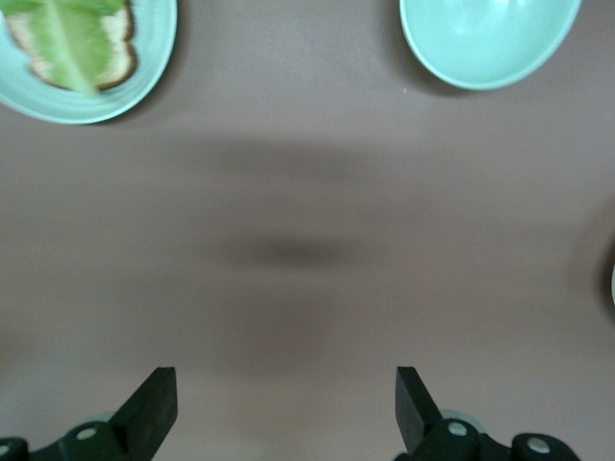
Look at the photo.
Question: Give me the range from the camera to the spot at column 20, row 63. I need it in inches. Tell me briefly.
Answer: Around 12.6 in.

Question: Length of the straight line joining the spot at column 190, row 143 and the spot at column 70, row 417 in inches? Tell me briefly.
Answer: Close to 15.2 in.

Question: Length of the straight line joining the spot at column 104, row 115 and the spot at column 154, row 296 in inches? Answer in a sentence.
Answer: It comes to 7.6 in.

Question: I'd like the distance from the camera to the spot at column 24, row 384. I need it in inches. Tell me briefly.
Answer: Approximately 17.7 in.

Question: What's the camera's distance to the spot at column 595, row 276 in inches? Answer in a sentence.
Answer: The depth is 16.1 in.

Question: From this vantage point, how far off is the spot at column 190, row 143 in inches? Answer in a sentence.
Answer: I'd say 14.0 in.

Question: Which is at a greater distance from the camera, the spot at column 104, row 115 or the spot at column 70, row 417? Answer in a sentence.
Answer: The spot at column 70, row 417 is more distant.

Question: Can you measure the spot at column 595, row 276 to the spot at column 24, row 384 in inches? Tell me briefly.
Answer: ~26.7 in

